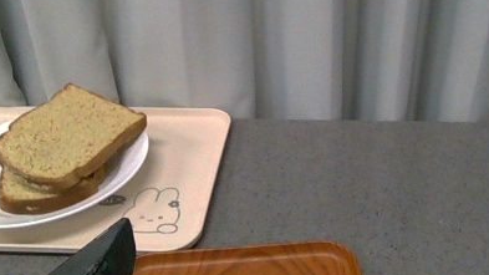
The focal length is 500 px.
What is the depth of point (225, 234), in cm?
50.5
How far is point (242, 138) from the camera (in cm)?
66.6
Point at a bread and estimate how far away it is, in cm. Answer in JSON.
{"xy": [65, 138], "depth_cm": 52.5}
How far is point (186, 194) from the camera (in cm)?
55.5
